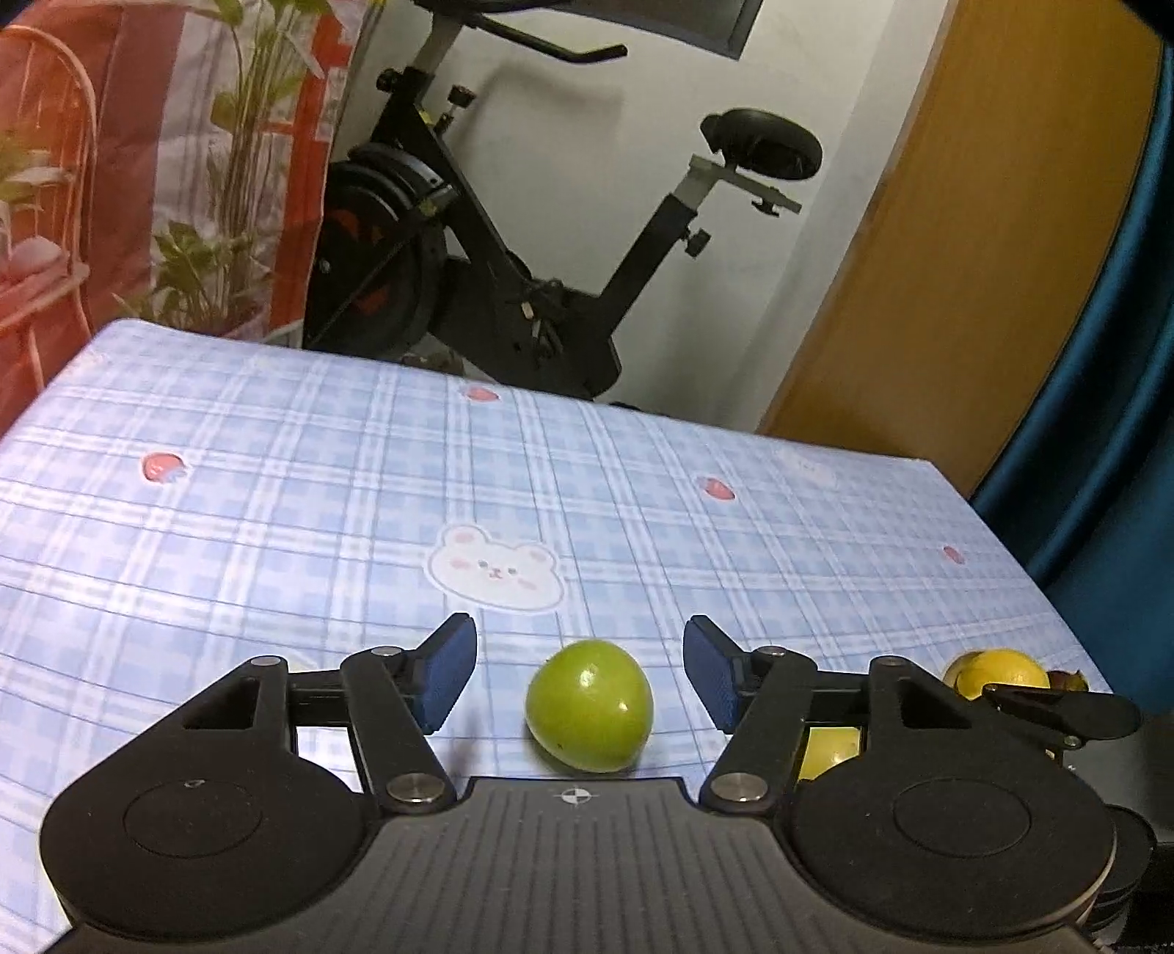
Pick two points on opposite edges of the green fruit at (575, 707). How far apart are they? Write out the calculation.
True size ≈ 4.4 cm
Edge pixels: (524, 707), (654, 707)
Size in pixels = 654 - 524 = 130 px
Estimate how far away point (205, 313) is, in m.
0.690
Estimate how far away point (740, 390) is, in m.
1.185
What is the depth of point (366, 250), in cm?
94.2
